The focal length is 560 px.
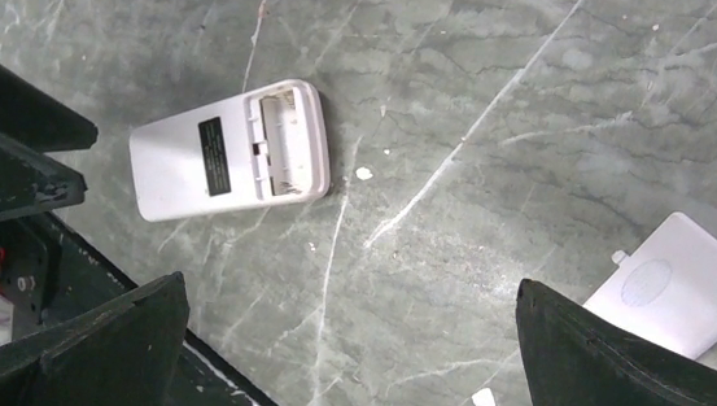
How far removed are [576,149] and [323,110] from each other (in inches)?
4.52

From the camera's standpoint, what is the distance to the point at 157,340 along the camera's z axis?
0.130 meters

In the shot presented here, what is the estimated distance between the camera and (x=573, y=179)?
0.197 meters

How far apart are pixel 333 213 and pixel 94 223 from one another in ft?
0.679

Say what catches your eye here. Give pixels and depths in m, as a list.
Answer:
- loose white battery cover (680, 287): 0.176 m

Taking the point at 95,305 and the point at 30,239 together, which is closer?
the point at 95,305

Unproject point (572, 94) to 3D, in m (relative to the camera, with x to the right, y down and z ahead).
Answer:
(0.074, -0.038, 0.194)

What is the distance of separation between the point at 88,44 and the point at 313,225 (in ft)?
0.700

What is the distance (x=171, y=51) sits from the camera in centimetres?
31.8

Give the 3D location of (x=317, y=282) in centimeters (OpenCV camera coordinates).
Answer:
(-2.0, 3.8, 27.0)

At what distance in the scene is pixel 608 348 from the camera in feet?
0.305

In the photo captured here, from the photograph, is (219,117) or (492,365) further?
(219,117)

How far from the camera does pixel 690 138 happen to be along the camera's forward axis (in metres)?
0.175

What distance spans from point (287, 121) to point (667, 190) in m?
0.155

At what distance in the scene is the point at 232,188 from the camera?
0.272 metres

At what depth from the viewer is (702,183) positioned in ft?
0.569

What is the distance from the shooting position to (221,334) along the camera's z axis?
1.032 ft

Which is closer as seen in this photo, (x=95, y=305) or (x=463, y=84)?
(x=463, y=84)
